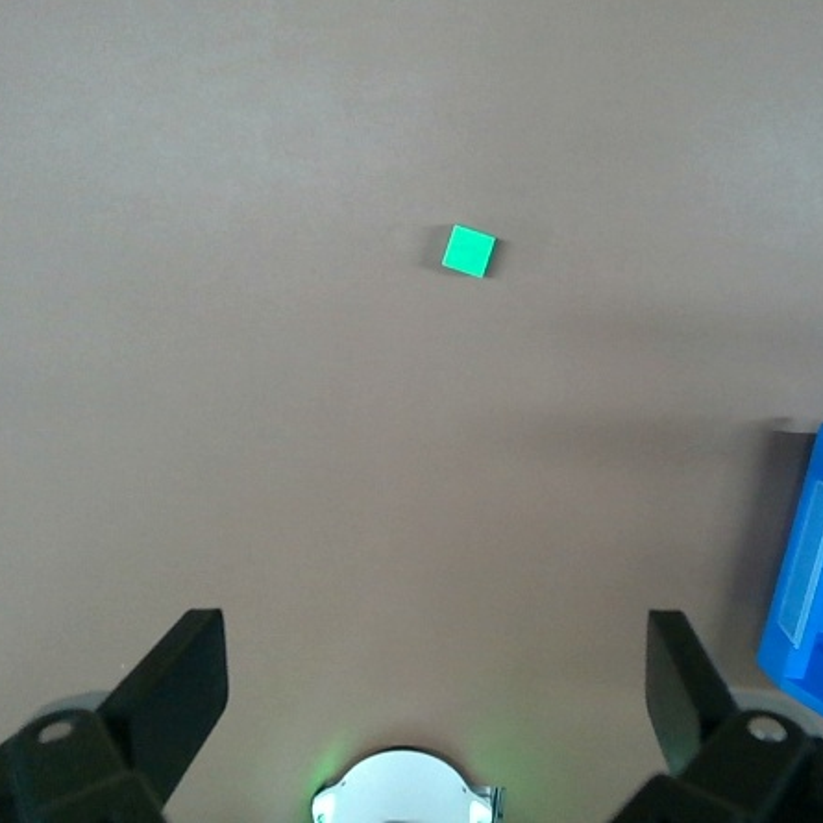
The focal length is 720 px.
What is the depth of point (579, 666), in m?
0.719
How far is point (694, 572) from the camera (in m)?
0.695
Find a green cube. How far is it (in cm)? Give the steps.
Pixel: (468, 250)
Opposite edges: (446, 244), (491, 259)
Size in the image = √((491 − 446)² + (259 − 244)²) = 47 px
Physical size ≈ 4.1 cm
Distance from the camera = focal length × physical size / size in the image = 720 × 4.1 / 47 = 62.8 cm
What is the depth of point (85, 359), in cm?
64.8
